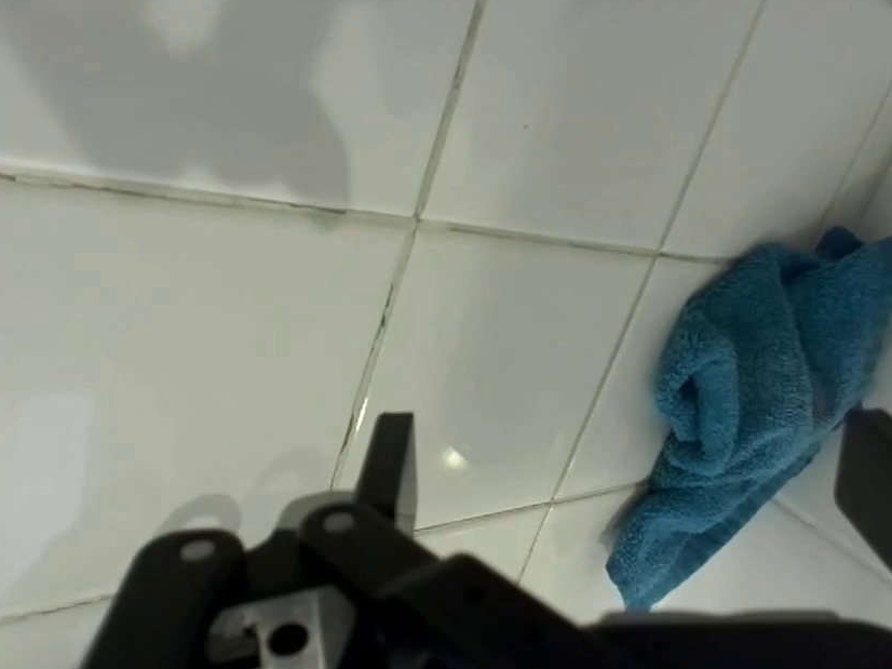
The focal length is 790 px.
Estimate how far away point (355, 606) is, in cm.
10.3
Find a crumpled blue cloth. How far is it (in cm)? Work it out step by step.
Position in the image: (751, 385)
Edges: (614, 539), (865, 242)
Size in the image = sqrt((865 - 614)^2 + (539 - 242)^2) = 389 px
Actual size: about 16.8 cm
Depth = focal length * actual size / size in the image = 790 * 16.8 / 389 = 34.1 cm
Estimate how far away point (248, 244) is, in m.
0.183
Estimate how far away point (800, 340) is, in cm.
32.6
